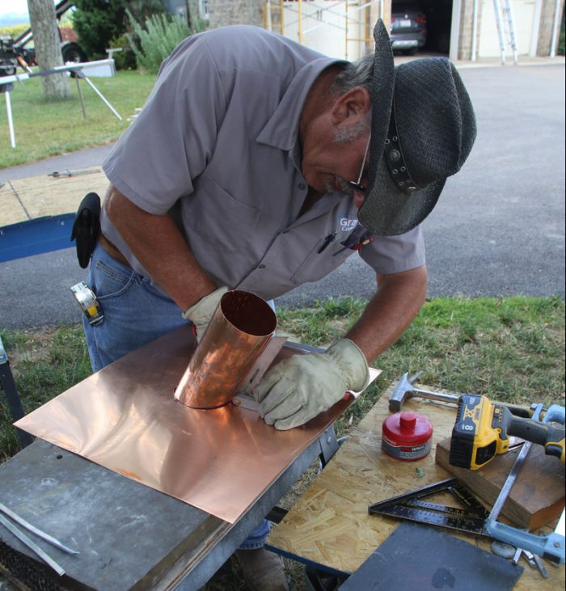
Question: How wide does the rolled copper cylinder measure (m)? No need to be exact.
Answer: 0.1 metres

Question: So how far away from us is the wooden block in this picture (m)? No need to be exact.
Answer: 1.3 metres

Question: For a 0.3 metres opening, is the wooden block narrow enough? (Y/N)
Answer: Y

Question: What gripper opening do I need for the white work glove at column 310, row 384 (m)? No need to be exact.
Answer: 0.1 metres

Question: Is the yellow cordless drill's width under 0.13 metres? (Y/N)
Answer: Y

